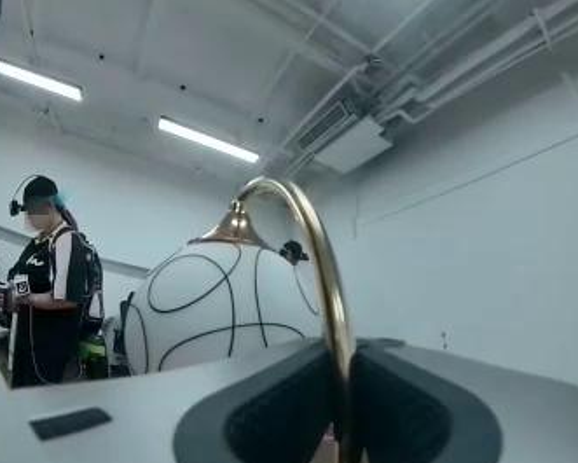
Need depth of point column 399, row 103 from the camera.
Approx. 2.018m
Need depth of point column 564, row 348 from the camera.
Approx. 0.998m
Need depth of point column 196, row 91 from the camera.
Approx. 2.962m
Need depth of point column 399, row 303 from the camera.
Approx. 2.313m
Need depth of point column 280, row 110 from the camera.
Approx. 3.178m
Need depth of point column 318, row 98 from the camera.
Approx. 2.903m
